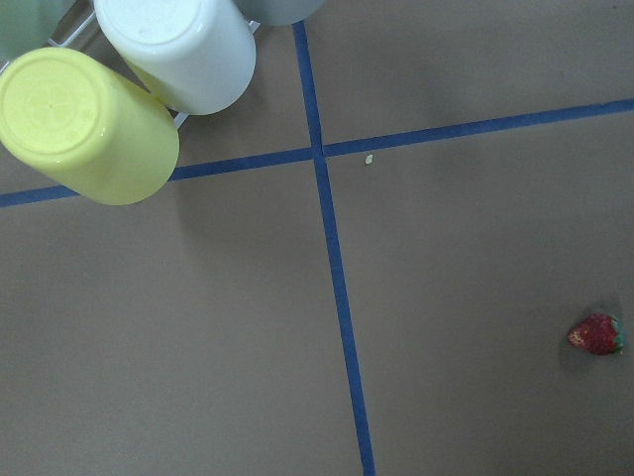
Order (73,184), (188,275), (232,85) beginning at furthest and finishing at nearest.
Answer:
(188,275) → (232,85) → (73,184)

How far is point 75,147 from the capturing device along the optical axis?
0.210 metres

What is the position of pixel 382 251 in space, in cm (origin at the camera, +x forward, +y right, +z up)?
(36.7, 5.2, -0.9)

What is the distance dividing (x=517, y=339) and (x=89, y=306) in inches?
13.39

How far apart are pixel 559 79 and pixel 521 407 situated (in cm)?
26.5

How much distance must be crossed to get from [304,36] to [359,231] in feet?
0.531

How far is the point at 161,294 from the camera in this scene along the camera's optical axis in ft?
1.191

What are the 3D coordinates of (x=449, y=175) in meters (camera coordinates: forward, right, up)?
(0.369, 0.106, 0.052)

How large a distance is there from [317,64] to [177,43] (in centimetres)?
17.3

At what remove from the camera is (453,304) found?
36.8 cm

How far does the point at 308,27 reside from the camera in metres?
0.368

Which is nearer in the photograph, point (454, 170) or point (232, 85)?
point (232, 85)

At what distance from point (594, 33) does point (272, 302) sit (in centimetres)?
34.1

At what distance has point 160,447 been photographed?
362 mm

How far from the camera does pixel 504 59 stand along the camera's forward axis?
0.371 m

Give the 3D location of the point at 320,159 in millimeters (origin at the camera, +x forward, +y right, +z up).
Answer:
(367, 2, 65)

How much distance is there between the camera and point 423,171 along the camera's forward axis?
0.369 metres

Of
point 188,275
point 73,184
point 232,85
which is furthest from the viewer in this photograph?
point 188,275

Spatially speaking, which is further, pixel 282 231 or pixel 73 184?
pixel 282 231

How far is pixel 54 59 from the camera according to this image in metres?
0.207

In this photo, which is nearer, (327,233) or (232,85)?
(232,85)

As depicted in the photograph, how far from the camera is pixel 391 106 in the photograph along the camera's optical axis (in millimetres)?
369

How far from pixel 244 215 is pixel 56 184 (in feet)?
0.488
